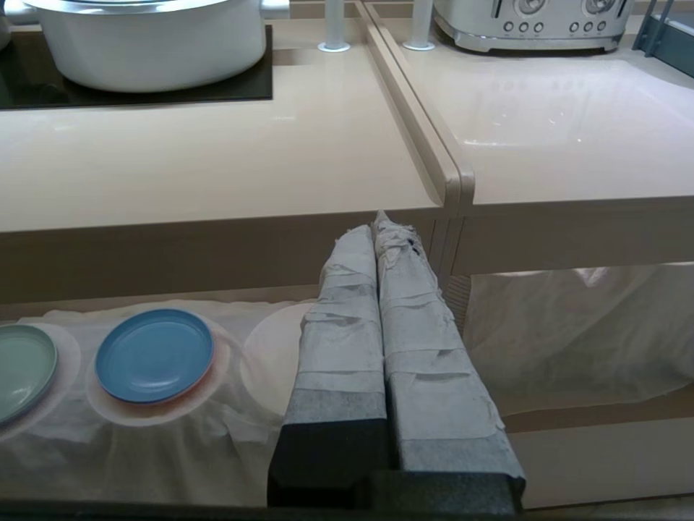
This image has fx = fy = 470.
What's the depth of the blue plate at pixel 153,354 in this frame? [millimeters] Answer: 809
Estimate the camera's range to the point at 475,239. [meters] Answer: 0.491
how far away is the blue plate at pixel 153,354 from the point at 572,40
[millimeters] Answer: 902
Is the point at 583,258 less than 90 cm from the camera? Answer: yes
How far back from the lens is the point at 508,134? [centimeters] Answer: 57.5
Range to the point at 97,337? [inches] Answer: 33.0
